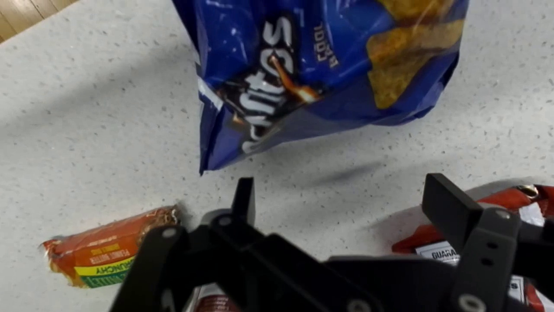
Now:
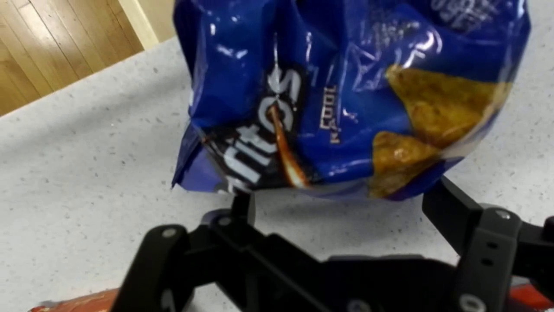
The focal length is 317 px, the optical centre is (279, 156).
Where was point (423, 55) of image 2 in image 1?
out of view
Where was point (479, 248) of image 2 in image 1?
on the gripper
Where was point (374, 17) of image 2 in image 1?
out of view
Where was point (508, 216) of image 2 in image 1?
on the gripper
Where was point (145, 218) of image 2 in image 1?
[148, 147]
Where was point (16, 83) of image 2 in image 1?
out of view
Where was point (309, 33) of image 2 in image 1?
out of view
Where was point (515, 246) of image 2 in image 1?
on the gripper
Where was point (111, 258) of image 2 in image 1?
[117, 190]
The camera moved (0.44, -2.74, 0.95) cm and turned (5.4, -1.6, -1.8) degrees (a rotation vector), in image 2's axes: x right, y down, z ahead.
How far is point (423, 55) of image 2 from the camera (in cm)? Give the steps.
In image 1: out of view, so can't triangulate
Estimated depth ≈ 8.8 cm
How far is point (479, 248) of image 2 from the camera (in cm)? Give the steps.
In image 1: it moves with the camera, so can't triangulate
Estimated depth ≈ 9.3 cm
